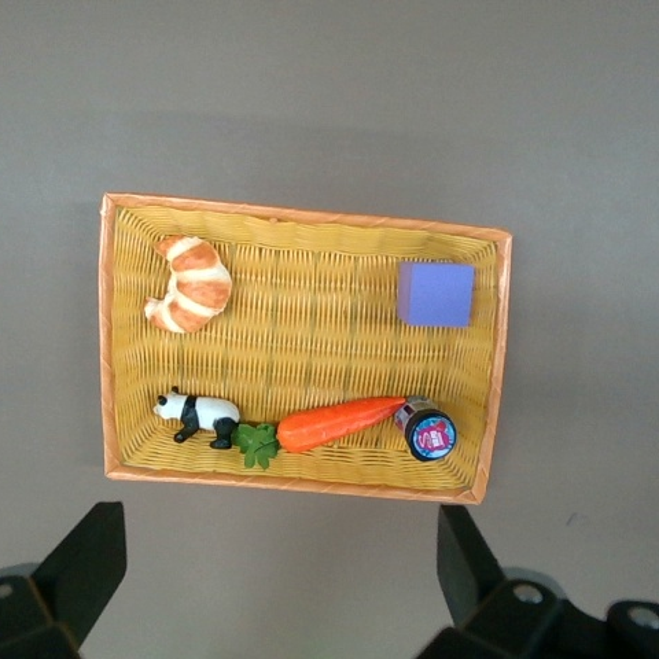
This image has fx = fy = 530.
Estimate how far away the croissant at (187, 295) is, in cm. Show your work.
True span ≈ 9.6 cm
Edges: (181, 333), (198, 238)
Span in pixels = sqrt((198 - 181)^2 + (333 - 238)^2) = 97 px
Depth = focal length * true span / span in pixels = 530 * 9.6 / 97 = 52.5 cm
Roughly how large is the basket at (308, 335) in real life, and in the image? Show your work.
True span ≈ 39.7 cm
Edges: (100, 334), (503, 363)
Span in pixels = sqrt((503 - 100)^2 + (363 - 334)^2) = 404 px
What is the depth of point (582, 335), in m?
0.60
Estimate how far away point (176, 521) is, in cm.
61.7
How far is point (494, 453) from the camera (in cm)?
61.9
